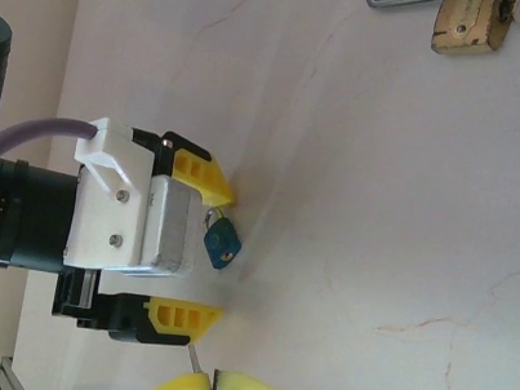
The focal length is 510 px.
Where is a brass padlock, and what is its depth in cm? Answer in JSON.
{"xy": [472, 25], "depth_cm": 19.9}
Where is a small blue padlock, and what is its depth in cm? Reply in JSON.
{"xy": [223, 244], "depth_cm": 32.4}
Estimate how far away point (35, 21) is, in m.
0.772
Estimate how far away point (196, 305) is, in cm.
29.9
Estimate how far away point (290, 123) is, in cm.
30.3
